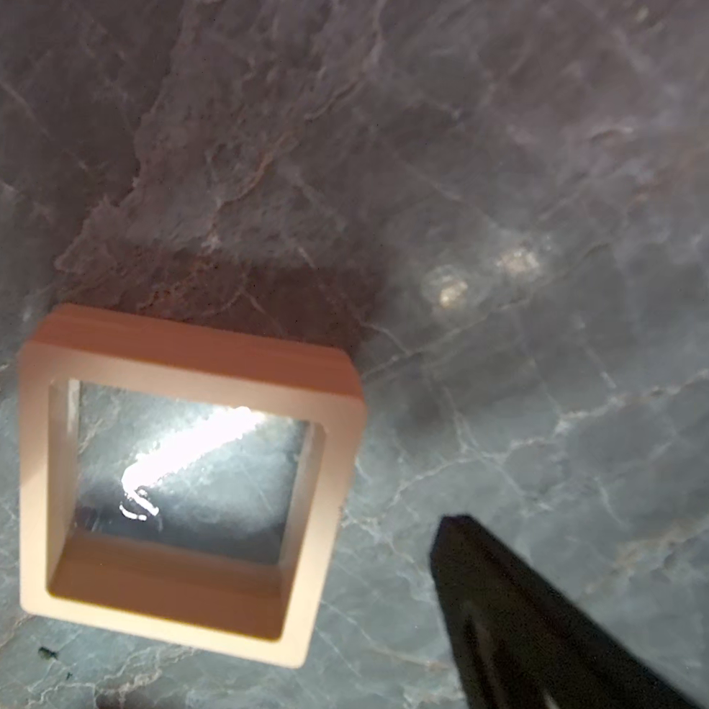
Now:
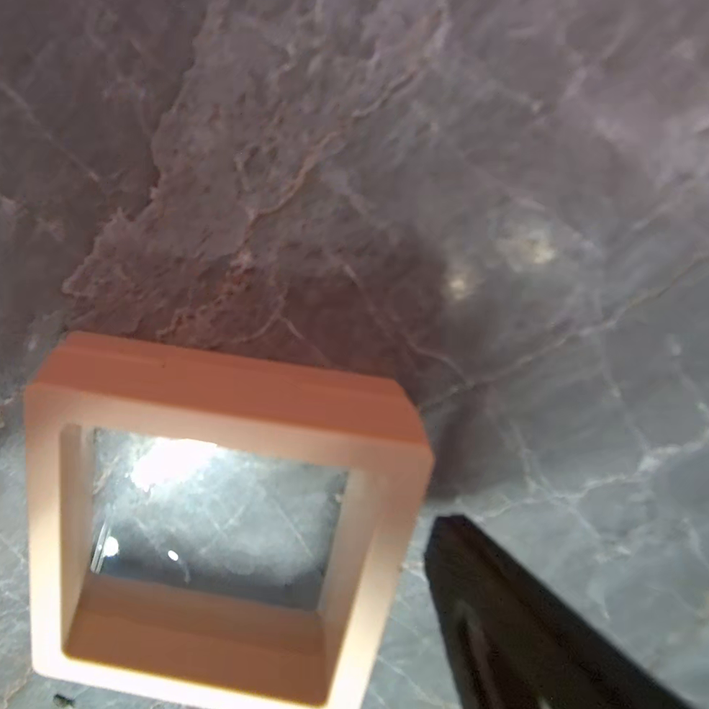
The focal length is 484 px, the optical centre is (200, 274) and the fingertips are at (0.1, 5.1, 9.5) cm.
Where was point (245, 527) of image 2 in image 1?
[213, 484]
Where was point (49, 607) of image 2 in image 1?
[35, 557]
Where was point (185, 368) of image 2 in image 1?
[160, 332]
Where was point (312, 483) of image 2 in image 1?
[272, 444]
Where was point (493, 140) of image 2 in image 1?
[421, 141]
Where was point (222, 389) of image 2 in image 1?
[190, 350]
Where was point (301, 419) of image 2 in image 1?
[260, 376]
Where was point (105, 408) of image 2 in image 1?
[88, 364]
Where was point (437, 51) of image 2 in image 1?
[373, 66]
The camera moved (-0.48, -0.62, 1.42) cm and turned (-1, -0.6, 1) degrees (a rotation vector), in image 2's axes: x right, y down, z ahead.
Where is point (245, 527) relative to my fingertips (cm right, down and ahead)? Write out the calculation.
Match in image 1: (213, 484)
Lens distortion: small
With the camera's turn undone = (213, 484) rotated by (1, 0.6, -1) degrees = (222, 474)
Parallax in y = 474 - 527 = -53 px
Pixels from centre = 474 - 274 = 200 px
Depth = (focal length * move down - pixels from centre * move ahead) / parallax = (484 * (-0.62) - 200 * 1.42) / (-53) = (-300.08 - 284) / (-53) = -584.08 / (-53) = 11.0 cm
Right of the camera: about 1.0 cm
Down from the camera: about 5.4 cm
From the fingertips = (right, down, depth) - fingertips = (1.0, 5.4, 11.0) - (0.1, 5.1, 9.5) = (0.9, 0.3, 1.5) cm
Is that point where the fingertips would close? maybe
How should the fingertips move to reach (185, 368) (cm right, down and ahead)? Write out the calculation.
Match in image 1: (160, 332)
Lens distortion: small
With the camera's turn undone = (160, 332) rotated by (1, 0.6, -1) degrees = (166, 324)
Parallax in y = 324 - 368 = -44 px
Pixels from centre = 324 - 274 = 50 px
Depth = (focal length * move down - pixels from centre * move ahead) / parallax = (484 * (-0.62) - 50 * 1.42) / (-44) = (-300.08 - 71) / (-44) = -371.08 / (-44) = 8.4 cm
Right of the camera = (x - centre x) * depth / focal length = (185 - 200) * 8.4 / 484 = -0.3 cm
Down from the camera = (y - centre y) * depth / focal length = (368 - 274) * 8.4 / 484 = 1.6 cm
From the fingertips = (right, down, depth) - fingertips = (-0.3, 1.6, 8.4) - (0.1, 5.1, 9.5) = (-0.4, -3.5, -1.1) cm
Is that point where the fingertips would close? no
